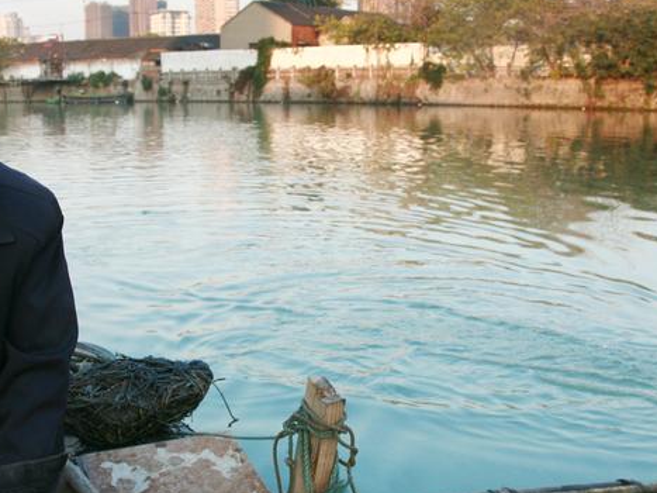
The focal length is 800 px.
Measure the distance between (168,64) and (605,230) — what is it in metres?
56.4

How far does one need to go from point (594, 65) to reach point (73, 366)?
4402 centimetres

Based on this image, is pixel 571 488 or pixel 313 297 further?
pixel 313 297

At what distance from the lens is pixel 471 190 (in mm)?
15762

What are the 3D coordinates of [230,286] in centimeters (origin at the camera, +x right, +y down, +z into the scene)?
(-112, 46, 905)

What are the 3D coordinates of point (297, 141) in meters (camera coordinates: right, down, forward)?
(-1.05, -3.52, 27.24)

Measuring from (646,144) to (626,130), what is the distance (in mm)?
6378

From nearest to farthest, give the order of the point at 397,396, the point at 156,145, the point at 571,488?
1. the point at 571,488
2. the point at 397,396
3. the point at 156,145

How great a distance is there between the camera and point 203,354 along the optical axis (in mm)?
7038

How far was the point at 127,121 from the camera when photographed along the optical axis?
39.0 meters

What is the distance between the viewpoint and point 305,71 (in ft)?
185

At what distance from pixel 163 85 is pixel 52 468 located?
2486 inches

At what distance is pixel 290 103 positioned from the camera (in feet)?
186

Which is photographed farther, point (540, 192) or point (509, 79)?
point (509, 79)

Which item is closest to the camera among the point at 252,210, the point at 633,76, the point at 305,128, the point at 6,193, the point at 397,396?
the point at 6,193

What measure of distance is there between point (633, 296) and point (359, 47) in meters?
48.2

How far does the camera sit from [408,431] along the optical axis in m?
5.75

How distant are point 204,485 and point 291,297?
5423mm

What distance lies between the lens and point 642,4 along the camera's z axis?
43.4 meters

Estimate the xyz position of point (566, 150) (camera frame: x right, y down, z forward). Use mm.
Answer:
(6839, -2757, 23357)

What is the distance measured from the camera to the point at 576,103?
150ft

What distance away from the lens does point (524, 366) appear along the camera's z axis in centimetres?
692

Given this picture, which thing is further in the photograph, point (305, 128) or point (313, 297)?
point (305, 128)
